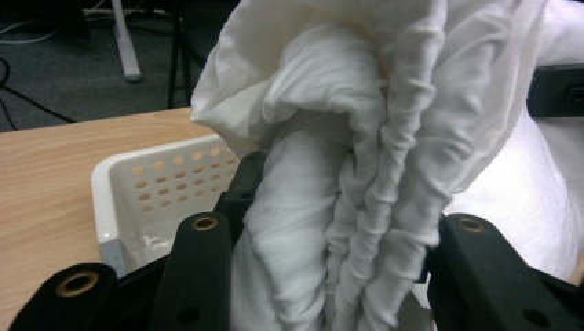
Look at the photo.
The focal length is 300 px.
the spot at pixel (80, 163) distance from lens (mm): 292
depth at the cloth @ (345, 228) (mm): 71
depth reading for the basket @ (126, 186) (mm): 219
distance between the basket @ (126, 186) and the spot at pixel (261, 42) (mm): 178
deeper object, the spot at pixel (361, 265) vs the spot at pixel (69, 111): spot at pixel (69, 111)
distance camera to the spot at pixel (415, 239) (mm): 61
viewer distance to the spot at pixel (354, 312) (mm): 71
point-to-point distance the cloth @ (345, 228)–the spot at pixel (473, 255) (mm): 27
